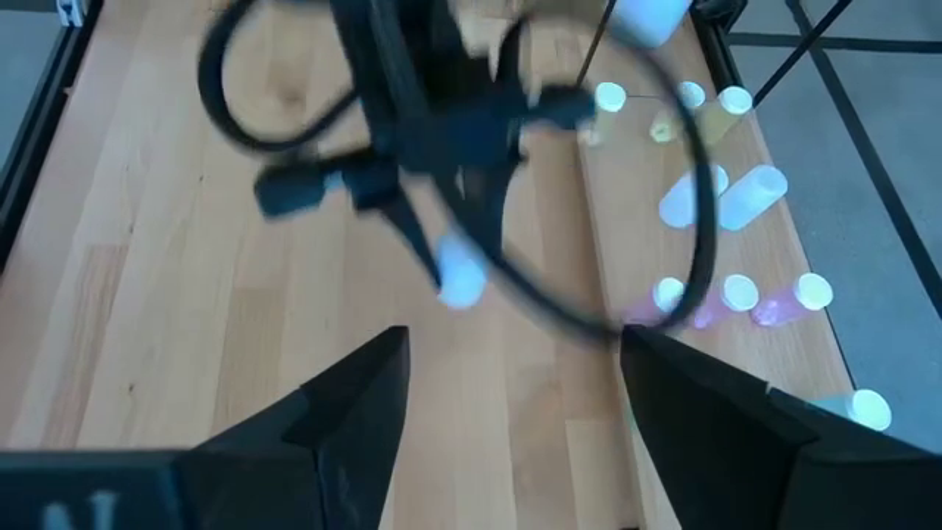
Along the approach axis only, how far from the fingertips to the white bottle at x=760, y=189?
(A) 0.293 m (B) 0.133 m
A
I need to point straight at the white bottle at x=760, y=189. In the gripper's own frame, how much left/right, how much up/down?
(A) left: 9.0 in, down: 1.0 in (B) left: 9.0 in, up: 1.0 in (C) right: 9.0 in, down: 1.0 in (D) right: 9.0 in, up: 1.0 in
C
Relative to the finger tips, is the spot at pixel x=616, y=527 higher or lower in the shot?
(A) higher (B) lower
B
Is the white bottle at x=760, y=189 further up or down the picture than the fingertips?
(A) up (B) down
A
